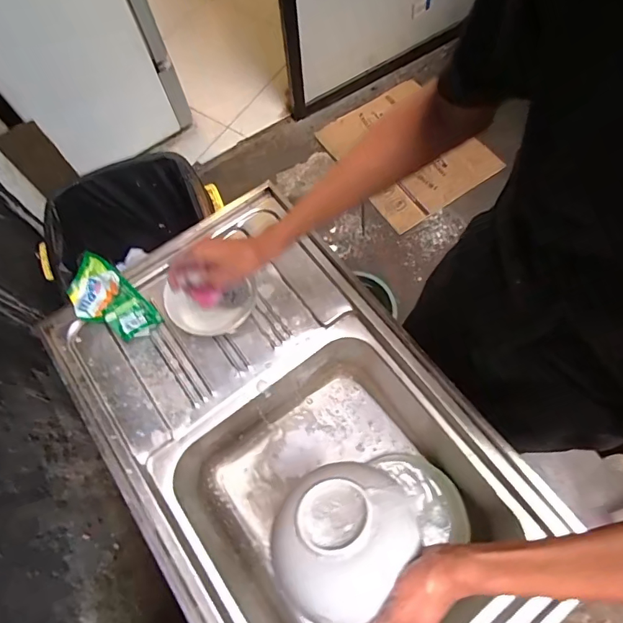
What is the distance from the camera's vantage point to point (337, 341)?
724mm

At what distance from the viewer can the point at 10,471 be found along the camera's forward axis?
51.7 centimetres

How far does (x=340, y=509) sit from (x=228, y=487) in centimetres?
39.0

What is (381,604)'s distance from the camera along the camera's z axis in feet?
1.360

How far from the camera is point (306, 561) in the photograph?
1.481 feet

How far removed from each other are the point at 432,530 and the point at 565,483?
0.825 metres

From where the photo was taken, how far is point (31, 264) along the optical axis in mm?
1131

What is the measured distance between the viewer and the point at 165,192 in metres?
1.156

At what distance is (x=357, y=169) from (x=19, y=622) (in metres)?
0.544

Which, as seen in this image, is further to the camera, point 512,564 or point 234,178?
point 234,178

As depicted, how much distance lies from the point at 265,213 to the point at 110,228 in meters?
0.619

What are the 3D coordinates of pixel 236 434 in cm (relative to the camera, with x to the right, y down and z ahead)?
(-13.7, 22.3, 79.7)

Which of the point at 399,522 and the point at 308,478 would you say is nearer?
the point at 399,522

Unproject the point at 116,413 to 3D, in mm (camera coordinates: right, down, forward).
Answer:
(-298, 156, 671)

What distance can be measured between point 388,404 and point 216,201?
2.056ft

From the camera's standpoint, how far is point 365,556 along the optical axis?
427 millimetres

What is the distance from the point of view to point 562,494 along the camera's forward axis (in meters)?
1.309

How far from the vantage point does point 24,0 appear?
1.344 metres

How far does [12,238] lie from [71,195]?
0.655 ft

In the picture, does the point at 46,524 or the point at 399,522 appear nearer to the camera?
the point at 399,522

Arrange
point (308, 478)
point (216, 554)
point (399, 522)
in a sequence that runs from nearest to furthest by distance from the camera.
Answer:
1. point (399, 522)
2. point (308, 478)
3. point (216, 554)

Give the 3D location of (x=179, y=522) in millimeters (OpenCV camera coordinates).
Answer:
(-192, 308, 640)

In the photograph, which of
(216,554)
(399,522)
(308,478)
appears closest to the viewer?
(399,522)
